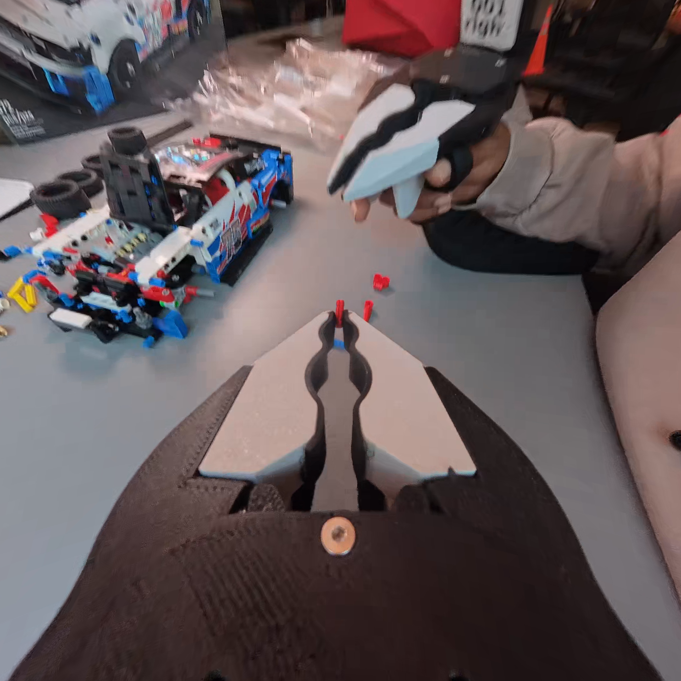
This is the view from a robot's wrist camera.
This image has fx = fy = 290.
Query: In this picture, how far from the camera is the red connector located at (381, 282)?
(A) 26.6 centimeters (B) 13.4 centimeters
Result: A
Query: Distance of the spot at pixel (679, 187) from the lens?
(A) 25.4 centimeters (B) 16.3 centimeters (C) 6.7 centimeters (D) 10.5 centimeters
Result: A
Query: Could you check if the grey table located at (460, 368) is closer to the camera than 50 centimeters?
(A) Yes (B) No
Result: A
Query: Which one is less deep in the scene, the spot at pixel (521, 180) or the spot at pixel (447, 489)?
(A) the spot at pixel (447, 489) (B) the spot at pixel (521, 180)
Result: A
